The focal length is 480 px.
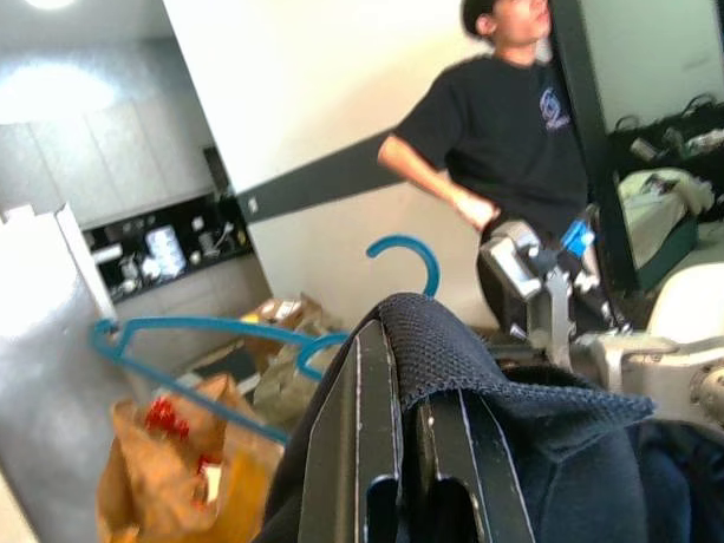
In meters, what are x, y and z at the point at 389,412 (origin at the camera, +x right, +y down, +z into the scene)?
(0.004, 0.021, 0.071)

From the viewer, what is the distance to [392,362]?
8.2cm

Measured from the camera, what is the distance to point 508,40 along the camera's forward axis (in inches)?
47.84

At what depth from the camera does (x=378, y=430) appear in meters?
0.07

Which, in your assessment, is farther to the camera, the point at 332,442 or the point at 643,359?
the point at 643,359

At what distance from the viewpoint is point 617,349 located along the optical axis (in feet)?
1.08

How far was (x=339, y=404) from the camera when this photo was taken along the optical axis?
7.5 cm

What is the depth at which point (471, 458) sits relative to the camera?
0.07 metres

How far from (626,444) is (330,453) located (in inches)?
3.00

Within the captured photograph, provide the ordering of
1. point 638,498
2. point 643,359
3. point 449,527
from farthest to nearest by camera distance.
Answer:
point 643,359 → point 638,498 → point 449,527

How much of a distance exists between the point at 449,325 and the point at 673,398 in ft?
0.91

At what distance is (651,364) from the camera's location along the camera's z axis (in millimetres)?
312

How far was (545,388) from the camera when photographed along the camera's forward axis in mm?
79

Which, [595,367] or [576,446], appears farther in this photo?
[595,367]

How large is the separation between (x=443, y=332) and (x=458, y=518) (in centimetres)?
3.2

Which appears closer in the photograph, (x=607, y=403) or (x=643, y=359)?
(x=607, y=403)

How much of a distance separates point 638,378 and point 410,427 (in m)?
0.30

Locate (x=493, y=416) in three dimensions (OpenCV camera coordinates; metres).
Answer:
(0.020, 0.022, 0.073)

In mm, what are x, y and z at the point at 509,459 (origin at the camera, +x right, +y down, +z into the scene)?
(20, 26, 67)

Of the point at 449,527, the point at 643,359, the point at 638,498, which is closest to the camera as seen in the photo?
the point at 449,527

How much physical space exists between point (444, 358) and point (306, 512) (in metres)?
0.03

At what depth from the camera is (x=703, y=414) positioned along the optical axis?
0.28 meters

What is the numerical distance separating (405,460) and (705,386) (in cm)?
28.9
